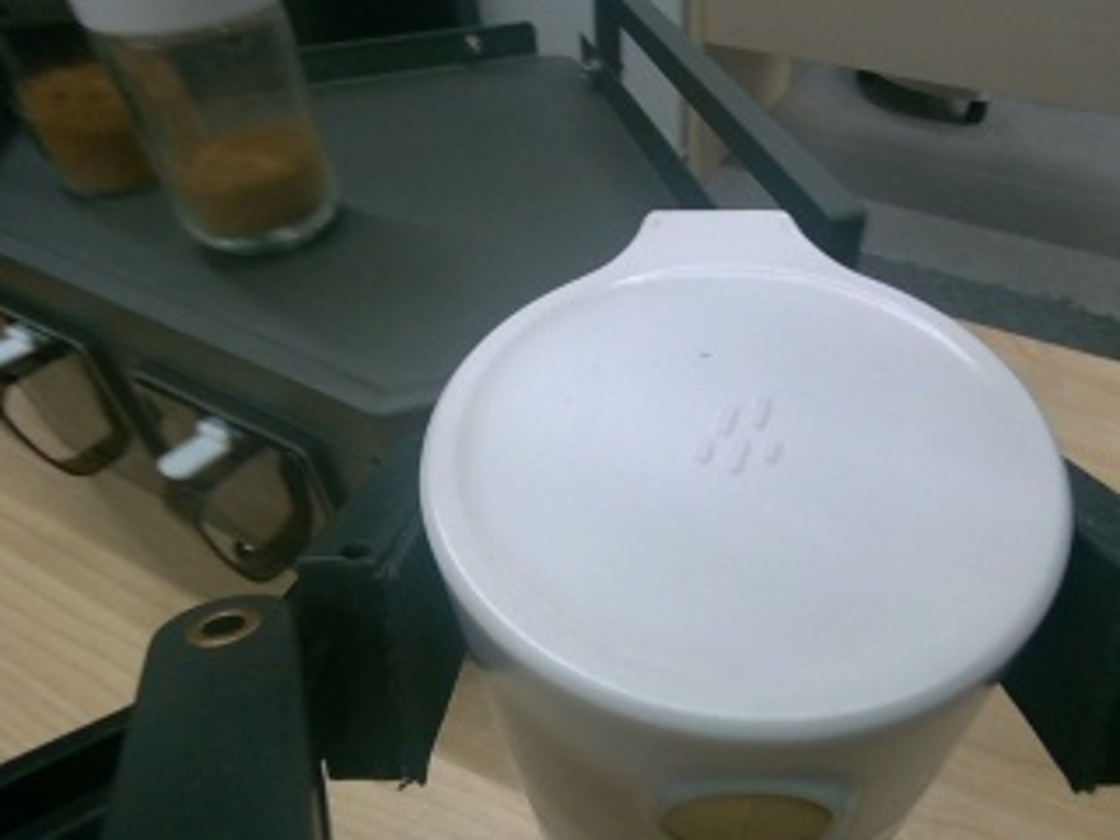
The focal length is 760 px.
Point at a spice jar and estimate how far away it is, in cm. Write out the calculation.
Location: (201, 54)
Endpoints: (145, 142), (295, 66)
Apparent size = √((295 - 145)² + (142 - 66)²) = 168 px
Actual size ≈ 5.9 cm
Depth = focal length · actual size / apparent size = 760 · 5.9 / 168 = 26.7 cm
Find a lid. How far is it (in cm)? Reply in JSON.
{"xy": [747, 491], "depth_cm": 7.0}
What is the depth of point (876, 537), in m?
0.066
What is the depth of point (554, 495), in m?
0.071
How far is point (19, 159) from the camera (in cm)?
36.4
